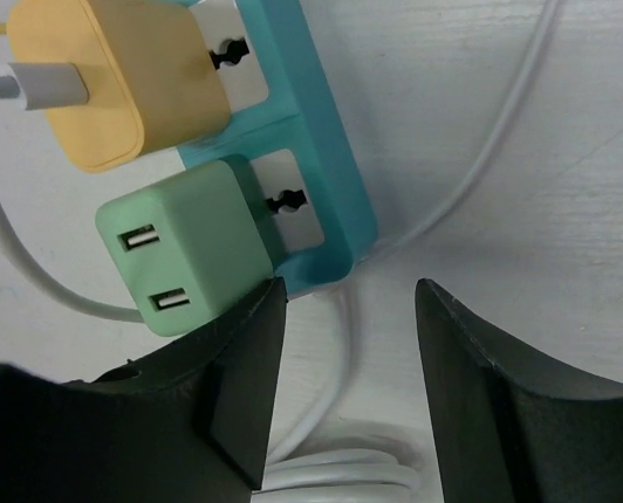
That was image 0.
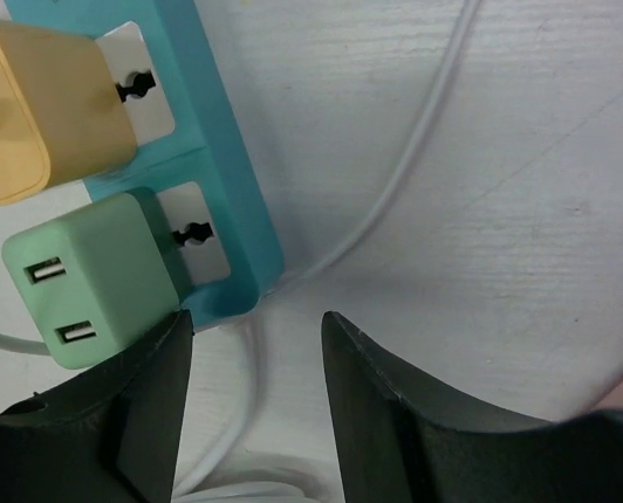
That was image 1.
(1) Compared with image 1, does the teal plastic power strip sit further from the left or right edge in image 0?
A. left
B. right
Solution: A
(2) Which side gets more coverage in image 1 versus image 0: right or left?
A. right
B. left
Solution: A
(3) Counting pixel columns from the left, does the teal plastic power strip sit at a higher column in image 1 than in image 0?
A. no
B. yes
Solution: A
